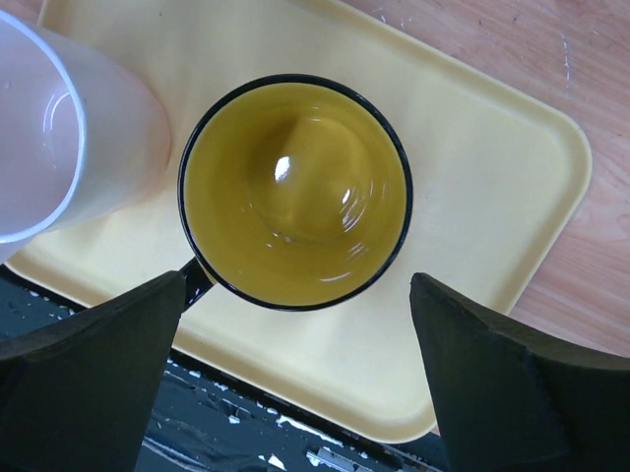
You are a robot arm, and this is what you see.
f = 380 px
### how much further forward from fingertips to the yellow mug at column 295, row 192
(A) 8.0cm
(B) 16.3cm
A

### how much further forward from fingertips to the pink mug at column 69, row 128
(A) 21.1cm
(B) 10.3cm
B

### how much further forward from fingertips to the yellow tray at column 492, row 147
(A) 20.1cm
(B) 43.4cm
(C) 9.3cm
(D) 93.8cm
C

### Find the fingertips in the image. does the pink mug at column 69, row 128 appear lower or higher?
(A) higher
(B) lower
A

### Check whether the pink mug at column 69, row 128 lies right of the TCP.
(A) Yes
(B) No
B

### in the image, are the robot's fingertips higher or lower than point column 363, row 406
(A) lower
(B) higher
B

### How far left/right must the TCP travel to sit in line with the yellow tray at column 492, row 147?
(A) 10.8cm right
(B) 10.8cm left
A

